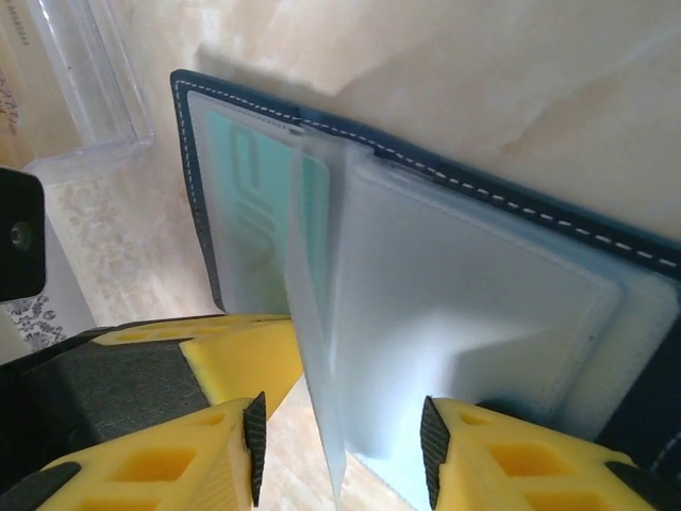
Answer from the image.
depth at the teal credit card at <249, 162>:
5.1 in.
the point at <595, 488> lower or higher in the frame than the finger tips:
Lower.
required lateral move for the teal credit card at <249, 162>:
Left.
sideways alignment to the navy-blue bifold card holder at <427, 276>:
Right: 0.8 in.
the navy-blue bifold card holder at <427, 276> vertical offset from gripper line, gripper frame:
Up: 1.1 in.
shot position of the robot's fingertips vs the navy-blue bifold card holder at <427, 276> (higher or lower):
Lower.
